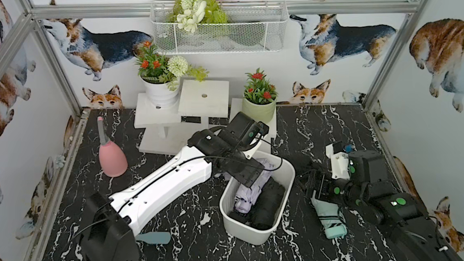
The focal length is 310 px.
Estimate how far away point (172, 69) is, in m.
0.918
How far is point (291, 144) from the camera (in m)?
1.138
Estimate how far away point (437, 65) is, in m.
0.916
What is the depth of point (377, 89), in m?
1.199
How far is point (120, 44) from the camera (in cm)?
105.5
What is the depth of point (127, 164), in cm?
106.1
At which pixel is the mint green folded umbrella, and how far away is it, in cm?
(329, 214), 90.1 cm
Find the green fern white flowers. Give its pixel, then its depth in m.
(195, 6), 0.807 m
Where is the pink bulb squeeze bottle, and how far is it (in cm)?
(113, 162), 99.8 cm
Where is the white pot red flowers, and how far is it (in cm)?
(159, 78), 90.5 cm
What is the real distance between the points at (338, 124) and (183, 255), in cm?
75.2
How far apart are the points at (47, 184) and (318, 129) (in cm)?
100.4
